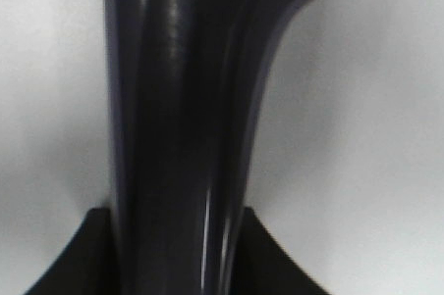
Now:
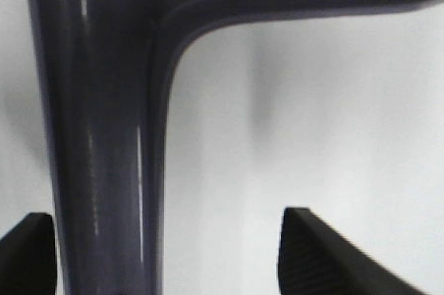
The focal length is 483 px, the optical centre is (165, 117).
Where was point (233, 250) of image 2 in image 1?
out of view
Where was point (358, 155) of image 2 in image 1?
out of view
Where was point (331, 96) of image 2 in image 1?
out of view
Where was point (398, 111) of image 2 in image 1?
out of view
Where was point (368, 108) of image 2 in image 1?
out of view
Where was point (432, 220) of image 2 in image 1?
out of view
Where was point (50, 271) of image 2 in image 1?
on the gripper
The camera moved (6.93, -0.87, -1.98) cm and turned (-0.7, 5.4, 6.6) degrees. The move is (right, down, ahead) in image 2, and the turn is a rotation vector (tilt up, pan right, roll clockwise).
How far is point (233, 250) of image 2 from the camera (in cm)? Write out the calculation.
In image 1: out of view, so can't triangulate
Depth ~ 16.0 cm
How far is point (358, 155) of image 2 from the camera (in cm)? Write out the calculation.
In image 1: out of view, so can't triangulate
Depth ~ 15.4 cm
